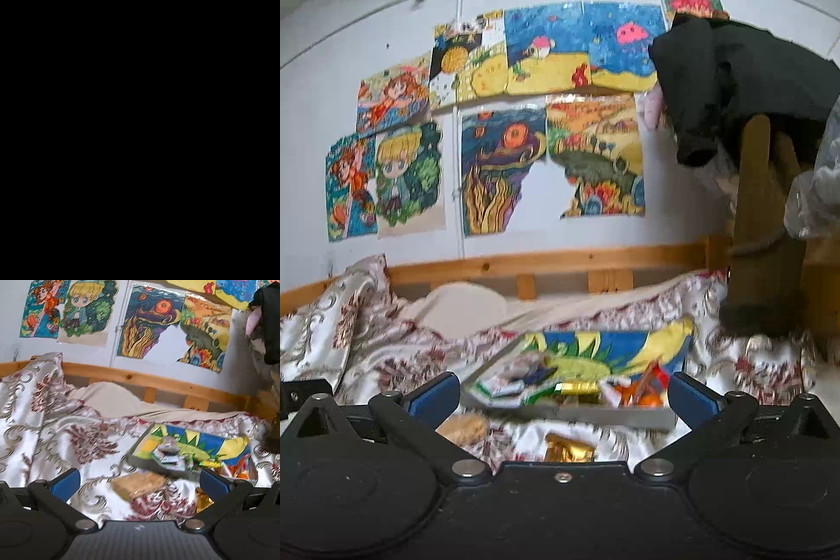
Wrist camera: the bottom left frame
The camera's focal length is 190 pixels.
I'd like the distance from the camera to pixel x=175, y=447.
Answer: I'd estimate 48.0 cm.
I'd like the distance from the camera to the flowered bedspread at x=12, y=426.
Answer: I'd estimate 39.9 cm.
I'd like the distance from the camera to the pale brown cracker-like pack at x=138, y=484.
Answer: I'd estimate 37.0 cm.
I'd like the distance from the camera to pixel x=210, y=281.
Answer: I'd estimate 70.3 cm.
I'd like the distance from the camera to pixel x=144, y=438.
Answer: I'd estimate 60.2 cm.
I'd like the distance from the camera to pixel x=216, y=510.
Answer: I'd estimate 6.6 cm.
